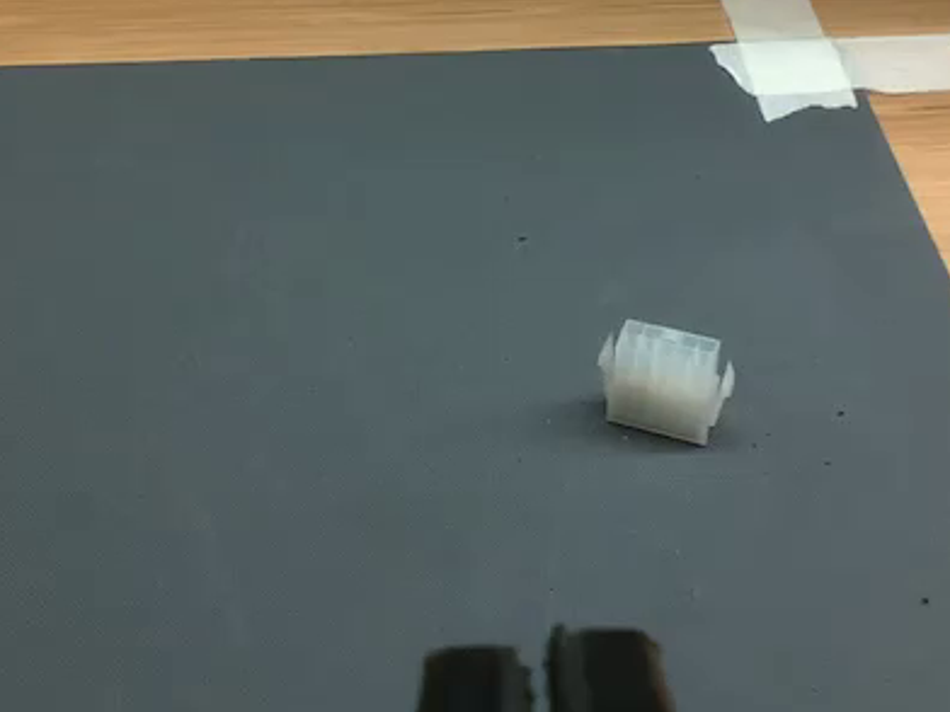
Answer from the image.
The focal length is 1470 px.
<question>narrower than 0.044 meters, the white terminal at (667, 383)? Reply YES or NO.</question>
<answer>YES.</answer>
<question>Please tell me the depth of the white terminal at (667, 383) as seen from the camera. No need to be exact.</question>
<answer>34 centimeters.</answer>
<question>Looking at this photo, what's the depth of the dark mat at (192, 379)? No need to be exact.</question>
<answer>36 centimeters.</answer>
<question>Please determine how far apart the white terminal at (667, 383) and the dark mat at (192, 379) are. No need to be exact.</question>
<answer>12 centimeters.</answer>
